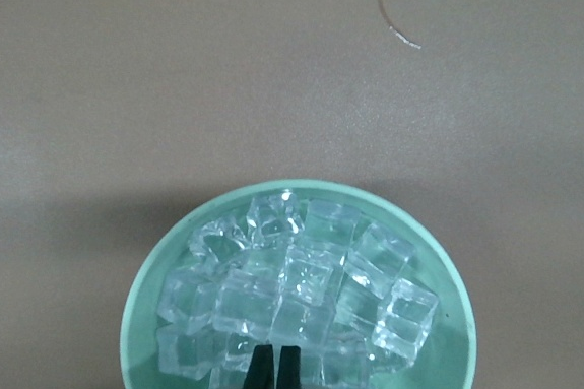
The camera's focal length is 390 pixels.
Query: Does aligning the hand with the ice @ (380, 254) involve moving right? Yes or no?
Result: yes
